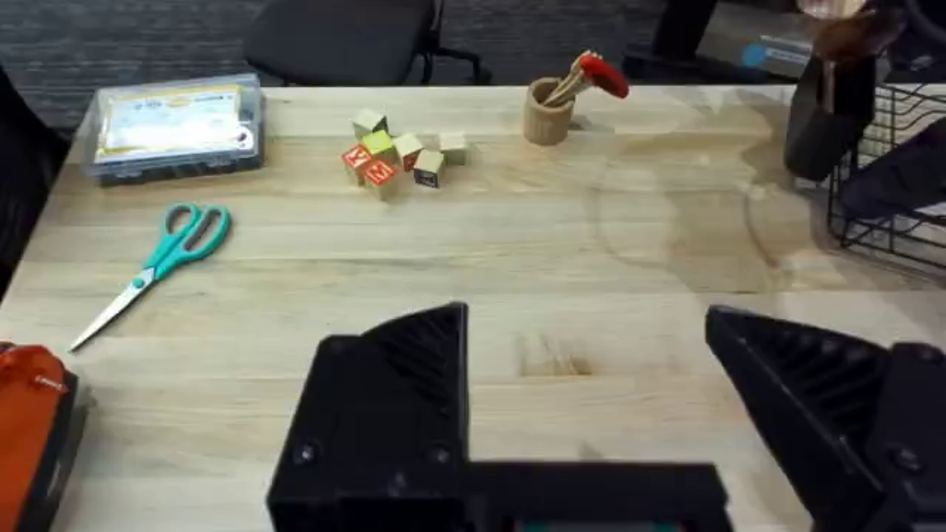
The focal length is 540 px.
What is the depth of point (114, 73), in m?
1.89
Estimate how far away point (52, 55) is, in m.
1.93
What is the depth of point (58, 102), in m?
1.82
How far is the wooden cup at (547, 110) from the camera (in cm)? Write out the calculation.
Physical size: about 5.5 cm
Edges: (526, 107), (571, 115)
Size in the image = sqrt((571 - 526)^2 + (115 - 107)^2) = 46 px
Distance from the camera = focal length * physical size / size in the image = 540 * 5.5 / 46 = 64.6 cm
